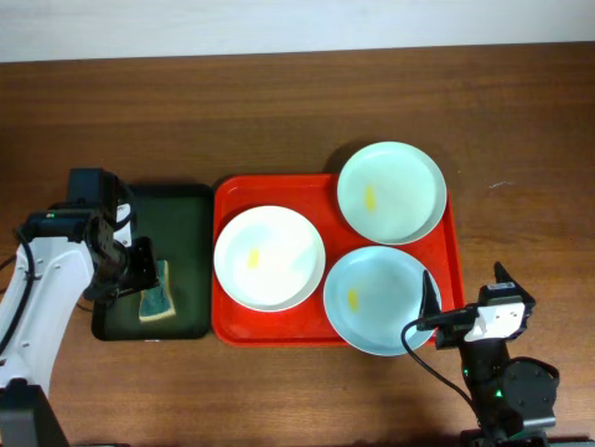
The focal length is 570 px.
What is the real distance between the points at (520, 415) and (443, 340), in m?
0.146
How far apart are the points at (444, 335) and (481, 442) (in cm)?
12.8
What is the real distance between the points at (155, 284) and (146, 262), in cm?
3.4
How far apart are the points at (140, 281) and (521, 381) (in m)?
0.472
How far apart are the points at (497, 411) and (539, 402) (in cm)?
5.7
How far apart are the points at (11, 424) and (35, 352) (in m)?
0.064
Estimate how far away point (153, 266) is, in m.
0.752
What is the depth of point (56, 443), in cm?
44.6
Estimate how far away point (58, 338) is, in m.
0.511
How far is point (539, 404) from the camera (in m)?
0.592
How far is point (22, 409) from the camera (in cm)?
41.0
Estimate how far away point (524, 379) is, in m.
0.604
